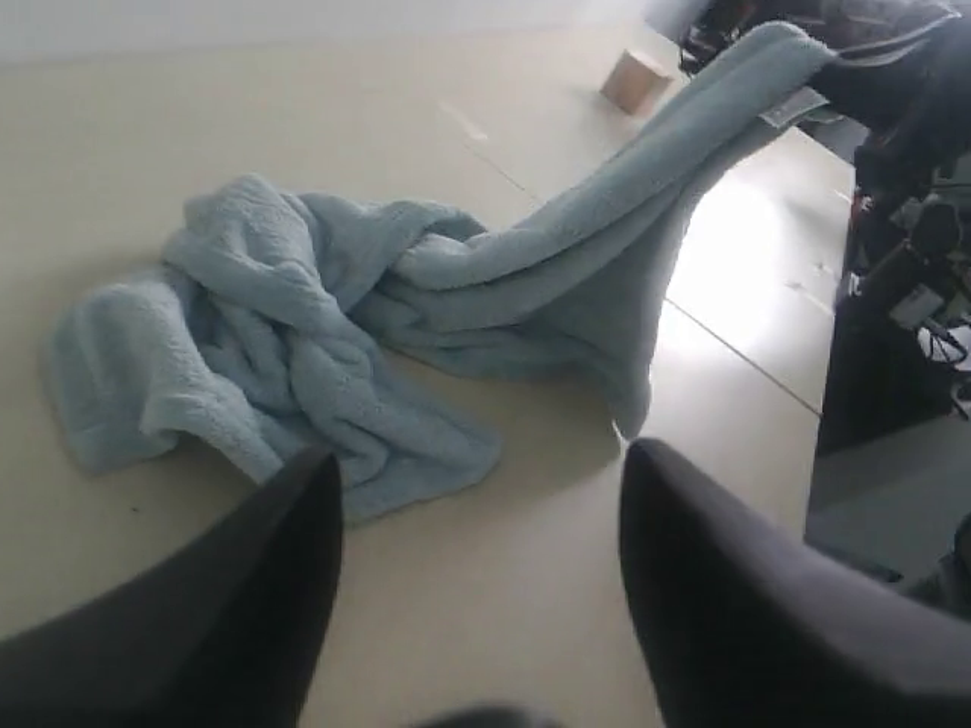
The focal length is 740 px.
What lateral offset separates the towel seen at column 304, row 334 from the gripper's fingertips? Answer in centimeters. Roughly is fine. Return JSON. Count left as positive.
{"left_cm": 11}
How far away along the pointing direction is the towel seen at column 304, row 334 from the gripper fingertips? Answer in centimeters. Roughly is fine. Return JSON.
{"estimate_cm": 31}
